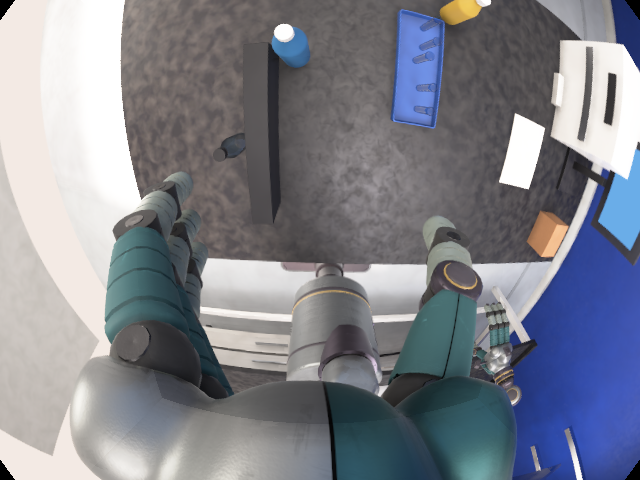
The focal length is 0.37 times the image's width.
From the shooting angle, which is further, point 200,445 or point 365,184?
point 365,184

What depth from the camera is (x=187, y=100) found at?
56.2 cm

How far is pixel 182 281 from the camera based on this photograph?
0.136 meters

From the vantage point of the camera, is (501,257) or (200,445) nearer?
(200,445)

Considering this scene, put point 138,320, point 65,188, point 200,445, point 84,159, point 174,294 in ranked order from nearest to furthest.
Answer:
point 200,445 → point 138,320 → point 174,294 → point 84,159 → point 65,188

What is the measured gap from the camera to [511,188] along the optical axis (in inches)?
28.15

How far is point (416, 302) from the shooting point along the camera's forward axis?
7.438 ft

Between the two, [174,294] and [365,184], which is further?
[365,184]

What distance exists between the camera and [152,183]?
713 millimetres

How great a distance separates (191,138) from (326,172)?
1.518ft

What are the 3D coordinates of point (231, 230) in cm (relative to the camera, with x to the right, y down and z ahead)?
(-33.2, -3.6, 83.4)

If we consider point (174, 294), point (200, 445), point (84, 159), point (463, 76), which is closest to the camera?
point (200, 445)

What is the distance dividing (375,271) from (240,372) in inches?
54.50

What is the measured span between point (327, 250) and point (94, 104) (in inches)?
89.01

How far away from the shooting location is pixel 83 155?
1286 mm

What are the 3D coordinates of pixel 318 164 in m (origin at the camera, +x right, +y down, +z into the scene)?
(-0.005, -0.234, 0.700)

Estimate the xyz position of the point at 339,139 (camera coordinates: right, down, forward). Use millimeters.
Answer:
(58, -301, 655)

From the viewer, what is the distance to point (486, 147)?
0.636m

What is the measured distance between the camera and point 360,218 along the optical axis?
807 mm

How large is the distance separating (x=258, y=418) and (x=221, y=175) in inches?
31.16

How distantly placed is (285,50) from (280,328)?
2.579 m

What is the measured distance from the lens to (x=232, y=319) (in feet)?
7.988

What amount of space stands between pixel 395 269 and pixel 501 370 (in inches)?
56.50
